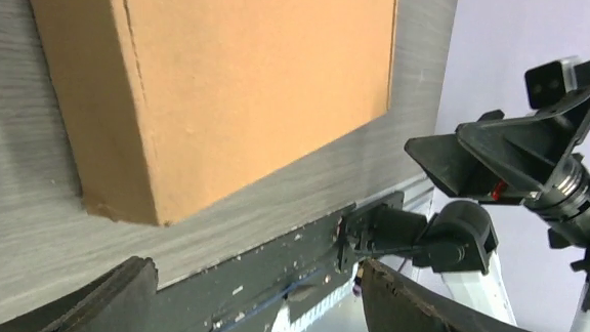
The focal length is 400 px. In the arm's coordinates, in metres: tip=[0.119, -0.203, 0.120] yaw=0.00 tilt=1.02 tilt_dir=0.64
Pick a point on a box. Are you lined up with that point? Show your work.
Box: at (198, 80)
Where the gripper would land if it went straight down: (105, 214)
Offset right in the image ≈ 0.021 m
Offset up in the image ≈ 0.065 m
Image right, in the arm's axes = (cos(yaw), sin(yaw)) = (cos(0.00), sin(0.00)) = (1.000, 0.000)
Image up, in the arm's axes = (-sin(yaw), cos(yaw)) = (0.000, 1.000)
Move = offset right × image right + offset up × image up = 0.021 × (1.000, 0.000) + 0.065 × (0.000, 1.000) = (0.021, 0.065) m
Goal = tip + move = (0.119, -0.203) + (0.021, 0.065) = (0.140, -0.138) m
Distance to move = √(0.021² + 0.065²) = 0.068 m
Lined up (within 0.02 m)? 0.068 ≥ 0.02, so no
